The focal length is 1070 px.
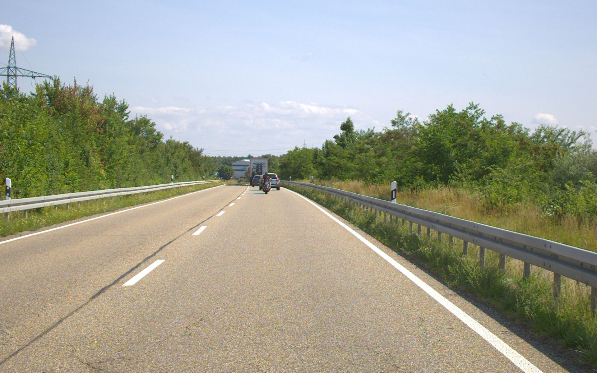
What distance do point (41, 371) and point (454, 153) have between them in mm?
47472

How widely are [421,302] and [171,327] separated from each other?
10.6ft

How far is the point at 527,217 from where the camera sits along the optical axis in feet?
90.0

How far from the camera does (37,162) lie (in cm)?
4218

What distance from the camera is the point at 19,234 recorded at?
24.8 metres

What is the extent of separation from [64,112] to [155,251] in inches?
1596

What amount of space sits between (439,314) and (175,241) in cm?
1221

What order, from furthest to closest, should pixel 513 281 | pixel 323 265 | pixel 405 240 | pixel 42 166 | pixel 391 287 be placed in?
pixel 42 166, pixel 405 240, pixel 323 265, pixel 391 287, pixel 513 281

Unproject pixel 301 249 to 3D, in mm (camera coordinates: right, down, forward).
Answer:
(93, 1268, 20477)

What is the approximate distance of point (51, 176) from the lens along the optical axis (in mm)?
42054

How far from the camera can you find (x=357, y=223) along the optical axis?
30.2 meters

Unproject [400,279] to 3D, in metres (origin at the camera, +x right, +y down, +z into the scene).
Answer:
(1.43, 1.33, 14.72)

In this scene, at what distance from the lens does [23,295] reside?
12921 millimetres

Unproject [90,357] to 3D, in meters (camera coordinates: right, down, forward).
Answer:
(-1.68, 1.42, 8.70)

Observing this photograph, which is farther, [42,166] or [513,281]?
[42,166]

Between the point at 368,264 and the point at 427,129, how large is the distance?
46.1m

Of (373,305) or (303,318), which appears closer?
(303,318)

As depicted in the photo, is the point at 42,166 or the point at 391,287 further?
the point at 42,166

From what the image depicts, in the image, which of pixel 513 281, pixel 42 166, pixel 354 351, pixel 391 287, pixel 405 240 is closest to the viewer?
pixel 354 351

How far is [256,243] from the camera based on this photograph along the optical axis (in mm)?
21817

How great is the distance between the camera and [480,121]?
47179mm

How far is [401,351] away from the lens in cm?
901

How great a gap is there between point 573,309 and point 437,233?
31.9 ft
